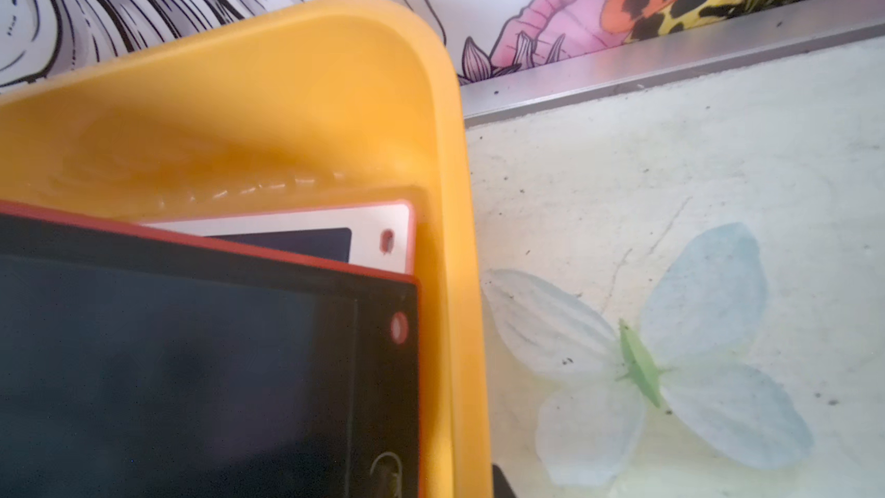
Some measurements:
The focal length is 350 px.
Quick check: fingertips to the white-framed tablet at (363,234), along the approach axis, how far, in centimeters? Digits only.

8.8

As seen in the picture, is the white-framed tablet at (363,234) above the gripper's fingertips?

yes

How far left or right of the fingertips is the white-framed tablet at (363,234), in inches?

1.4 to the left

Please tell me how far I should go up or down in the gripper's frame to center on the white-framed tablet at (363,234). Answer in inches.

1.3 up

